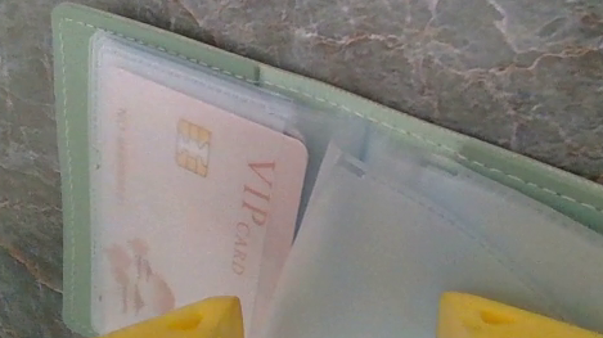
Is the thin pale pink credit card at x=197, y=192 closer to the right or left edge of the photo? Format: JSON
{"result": "left"}
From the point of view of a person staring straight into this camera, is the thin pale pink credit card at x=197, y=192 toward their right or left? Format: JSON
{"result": "right"}
